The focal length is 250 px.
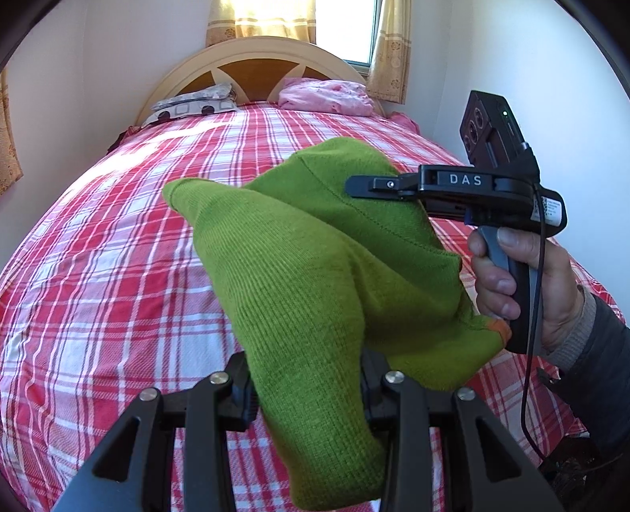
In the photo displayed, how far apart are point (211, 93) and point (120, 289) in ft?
4.57

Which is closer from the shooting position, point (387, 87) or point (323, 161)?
point (323, 161)

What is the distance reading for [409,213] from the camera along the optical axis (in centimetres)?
16.6

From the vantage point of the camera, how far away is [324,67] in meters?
1.37

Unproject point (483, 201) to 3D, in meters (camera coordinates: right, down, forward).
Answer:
(0.104, -0.035, 0.123)

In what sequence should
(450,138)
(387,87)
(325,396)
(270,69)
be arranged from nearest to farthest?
(325,396)
(270,69)
(387,87)
(450,138)

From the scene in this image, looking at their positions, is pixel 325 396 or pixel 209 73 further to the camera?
pixel 209 73

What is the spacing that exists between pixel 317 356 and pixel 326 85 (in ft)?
5.27

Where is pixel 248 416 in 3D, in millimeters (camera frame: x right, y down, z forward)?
(-21, 51, 64)

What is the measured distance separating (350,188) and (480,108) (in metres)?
0.12

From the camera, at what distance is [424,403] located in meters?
0.06

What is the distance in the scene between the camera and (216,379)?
0.236ft

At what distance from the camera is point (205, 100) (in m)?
1.14

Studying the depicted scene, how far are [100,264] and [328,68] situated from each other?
1.82 meters

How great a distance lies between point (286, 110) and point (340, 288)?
4.617 feet

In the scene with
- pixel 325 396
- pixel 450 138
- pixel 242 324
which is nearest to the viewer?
pixel 325 396

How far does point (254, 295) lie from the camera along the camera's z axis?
93mm

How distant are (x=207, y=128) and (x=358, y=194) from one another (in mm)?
929

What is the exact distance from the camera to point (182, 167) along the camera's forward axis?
0.49 metres

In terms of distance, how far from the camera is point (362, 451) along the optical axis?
0.06 m

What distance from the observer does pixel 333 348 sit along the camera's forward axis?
8.0cm

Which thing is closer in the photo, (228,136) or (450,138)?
(228,136)

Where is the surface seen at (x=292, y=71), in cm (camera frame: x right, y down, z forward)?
(-14.3, -131.4, 136.3)
